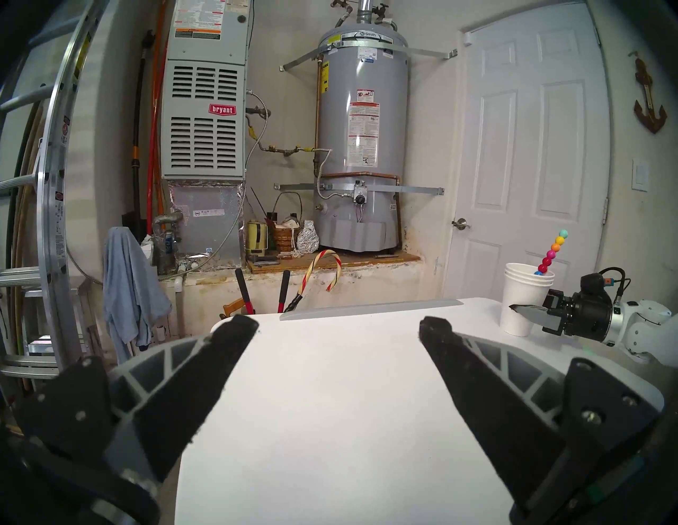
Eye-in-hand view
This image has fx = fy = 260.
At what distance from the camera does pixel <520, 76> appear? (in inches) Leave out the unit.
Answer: 41.8
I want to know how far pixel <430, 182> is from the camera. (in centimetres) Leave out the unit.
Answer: 165.4
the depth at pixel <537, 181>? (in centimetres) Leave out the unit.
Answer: 109.1
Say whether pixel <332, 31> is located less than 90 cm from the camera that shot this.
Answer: no
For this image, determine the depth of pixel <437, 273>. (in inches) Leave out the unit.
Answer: 65.6
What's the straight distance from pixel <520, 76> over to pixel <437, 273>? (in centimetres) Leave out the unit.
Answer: 119.8
